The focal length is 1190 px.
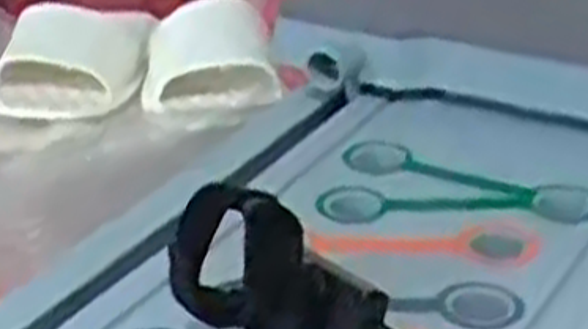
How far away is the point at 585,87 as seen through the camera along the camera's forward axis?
69.3 cm

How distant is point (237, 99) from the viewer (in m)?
0.862

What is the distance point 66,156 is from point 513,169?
306mm

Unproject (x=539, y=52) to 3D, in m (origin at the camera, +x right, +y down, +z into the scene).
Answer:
(0.143, -0.065, 0.710)

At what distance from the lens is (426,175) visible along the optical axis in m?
0.652

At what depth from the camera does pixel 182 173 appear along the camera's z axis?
2.284 feet

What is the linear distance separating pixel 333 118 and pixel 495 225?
209 millimetres

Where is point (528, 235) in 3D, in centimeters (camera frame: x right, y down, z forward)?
(12.1, 3.7, 62.9)

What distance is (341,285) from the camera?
0.500 meters

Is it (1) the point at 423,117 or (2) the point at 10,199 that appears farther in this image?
(1) the point at 423,117

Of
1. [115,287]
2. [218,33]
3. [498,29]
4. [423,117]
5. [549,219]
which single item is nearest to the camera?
[115,287]

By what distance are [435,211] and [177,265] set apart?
0.671 feet

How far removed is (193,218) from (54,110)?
40.0cm

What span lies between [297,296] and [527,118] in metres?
0.293

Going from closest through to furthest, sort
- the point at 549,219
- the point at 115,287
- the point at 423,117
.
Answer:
the point at 115,287, the point at 549,219, the point at 423,117

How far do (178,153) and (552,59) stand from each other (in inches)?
8.72

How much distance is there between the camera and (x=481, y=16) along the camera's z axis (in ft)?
2.292

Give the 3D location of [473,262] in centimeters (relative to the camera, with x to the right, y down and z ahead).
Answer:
(8.9, 4.8, 59.9)

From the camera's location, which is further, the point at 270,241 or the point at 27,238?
the point at 27,238

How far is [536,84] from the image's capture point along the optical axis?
0.706 m

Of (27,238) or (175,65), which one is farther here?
(175,65)

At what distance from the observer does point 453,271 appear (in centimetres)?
58.4

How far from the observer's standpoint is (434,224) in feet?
2.044
